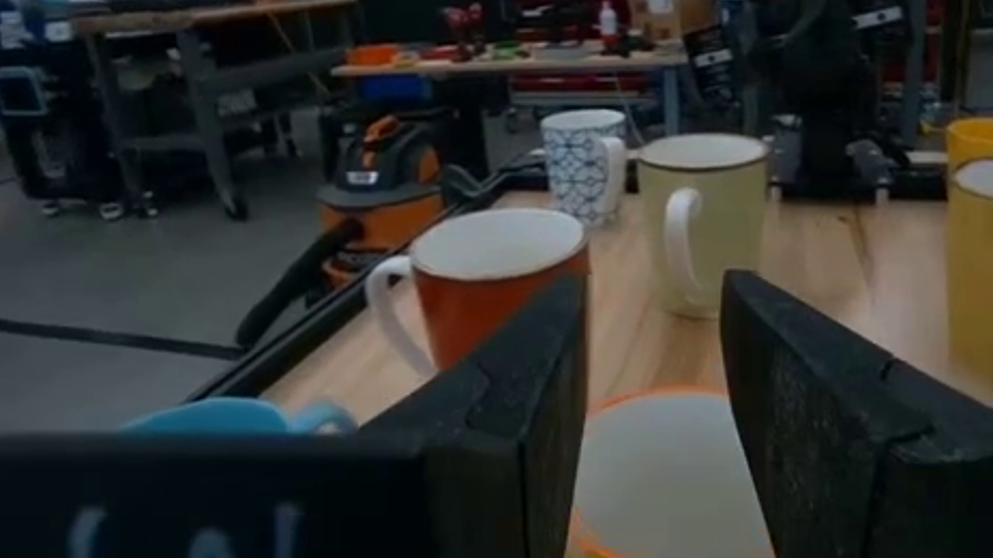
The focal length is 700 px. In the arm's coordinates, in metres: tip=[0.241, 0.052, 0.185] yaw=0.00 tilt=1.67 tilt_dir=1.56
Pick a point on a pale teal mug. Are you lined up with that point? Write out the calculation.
Pale teal mug: pixel (219, 415)
Where the gripper would land if lowered straight down: below the picture
Error right in the picture ≈ -0.166 m
Error up in the picture ≈ 0.139 m
Picture right, in the arm's axes = (cos(yaw), sin(yaw)) = (cos(0.00), sin(0.00)) = (1.000, 0.000)
Picture up, in the arm's axes = (-sin(yaw), cos(yaw)) = (0.000, 1.000)
Move = error right × picture right + error up × picture up = -0.166 × (1.000, 0.000) + 0.139 × (0.000, 1.000) = (-0.166, 0.139) m
Target = tip + move = (0.241, 0.052) + (-0.166, 0.139) = (0.075, 0.191) m
Length of the move = √((-0.166)² + 0.139²) = 0.217 m
Lined up (within 0.02 m)? 0.217 ≥ 0.02, so no
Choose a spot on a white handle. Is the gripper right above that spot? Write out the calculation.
White handle: pixel (687, 200)
Where the gripper would land if lowered straight down: below the picture
Error right in the picture ≈ 0.041 m
Error up in the picture ≈ 0.337 m
Picture right, in the arm's axes = (cos(yaw), sin(yaw)) = (cos(0.00), sin(0.00)) = (1.000, 0.000)
Picture up, in the arm's axes = (-sin(yaw), cos(yaw)) = (0.000, 1.000)
Move = error right × picture right + error up × picture up = 0.041 × (1.000, 0.000) + 0.337 × (0.000, 1.000) = (0.041, 0.337) m
Target = tip + move = (0.241, 0.052) + (0.041, 0.337) = (0.282, 0.389) m
Length of the move = √(0.041² + 0.337²) = 0.339 m
Lined up (within 0.02 m)? 0.339 ≥ 0.02, so no
